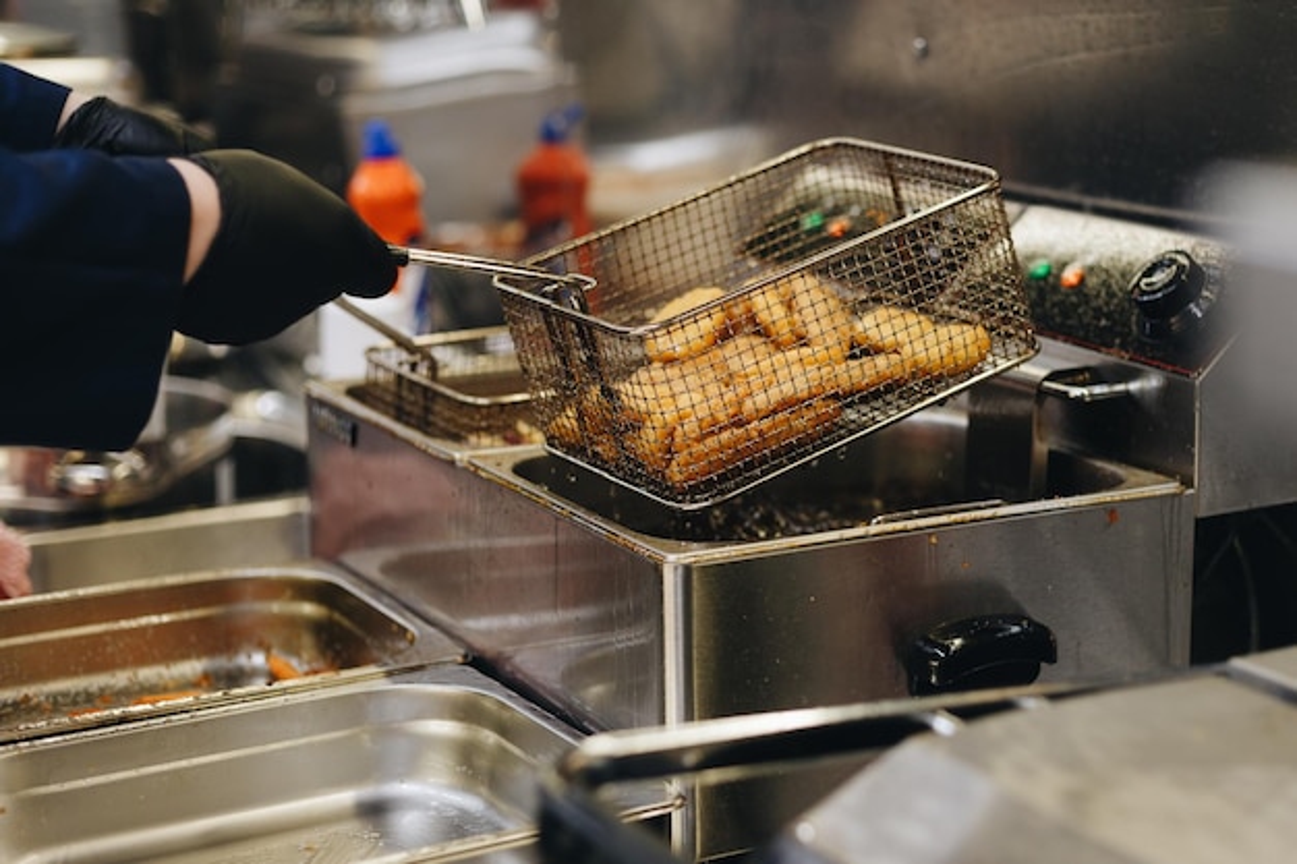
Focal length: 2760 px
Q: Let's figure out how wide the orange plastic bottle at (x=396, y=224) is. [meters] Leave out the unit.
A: 0.062
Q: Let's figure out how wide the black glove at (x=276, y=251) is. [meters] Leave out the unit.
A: 0.084
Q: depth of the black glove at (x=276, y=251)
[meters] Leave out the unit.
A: 1.192
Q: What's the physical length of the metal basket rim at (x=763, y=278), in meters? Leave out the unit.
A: 0.245
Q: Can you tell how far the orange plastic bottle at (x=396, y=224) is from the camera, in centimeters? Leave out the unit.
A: 197.5
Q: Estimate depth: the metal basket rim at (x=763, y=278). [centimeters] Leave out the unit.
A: 127.6
